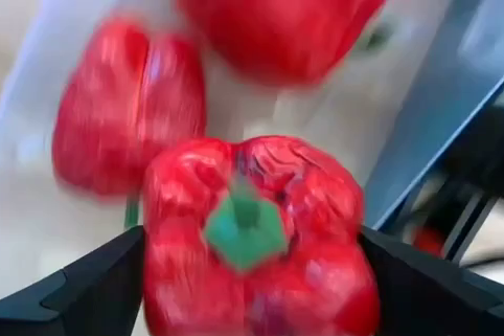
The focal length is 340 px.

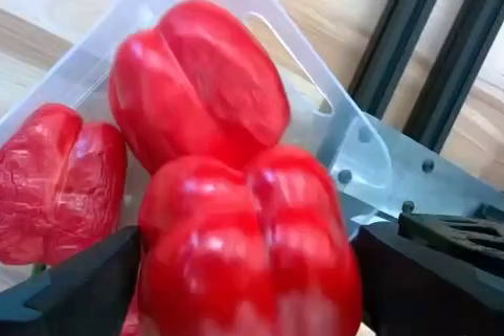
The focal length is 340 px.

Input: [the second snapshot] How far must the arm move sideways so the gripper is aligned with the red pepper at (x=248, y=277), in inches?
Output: Left by 0.2 inches.
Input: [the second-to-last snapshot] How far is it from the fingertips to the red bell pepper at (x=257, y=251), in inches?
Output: 0.9 inches.
